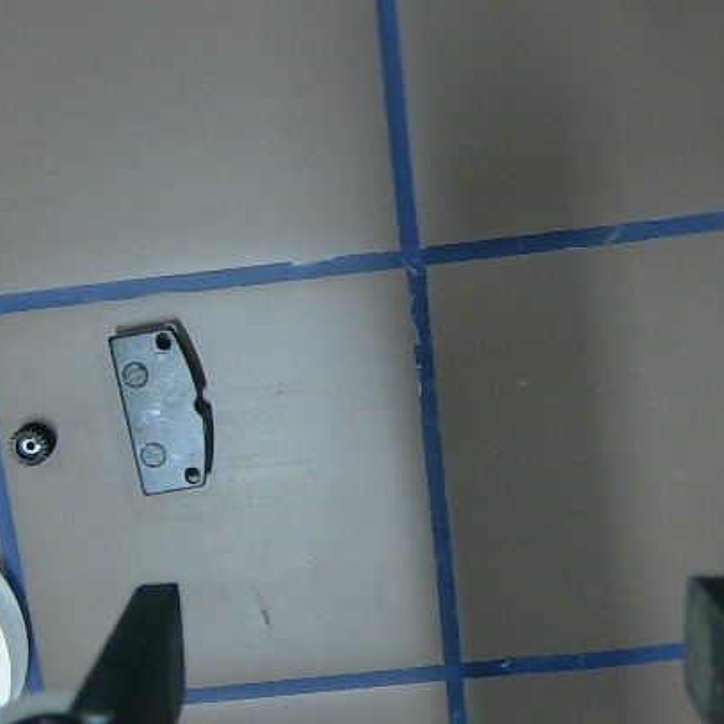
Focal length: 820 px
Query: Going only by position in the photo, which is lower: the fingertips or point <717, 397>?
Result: In the photo, the fingertips appear lower than point <717, 397>.
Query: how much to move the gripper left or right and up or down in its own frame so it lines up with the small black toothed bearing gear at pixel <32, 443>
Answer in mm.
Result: The alignment correction needed for the small black toothed bearing gear at pixel <32, 443> in the tool frame is 194 millimeters to the left and 53 millimeters down.
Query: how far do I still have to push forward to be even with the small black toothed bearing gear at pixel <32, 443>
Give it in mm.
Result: The small black toothed bearing gear at pixel <32, 443> is 282 millimeters ahead.
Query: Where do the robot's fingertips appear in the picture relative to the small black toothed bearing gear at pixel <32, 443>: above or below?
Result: In the picture, the robot's fingertips are below the small black toothed bearing gear at pixel <32, 443>.
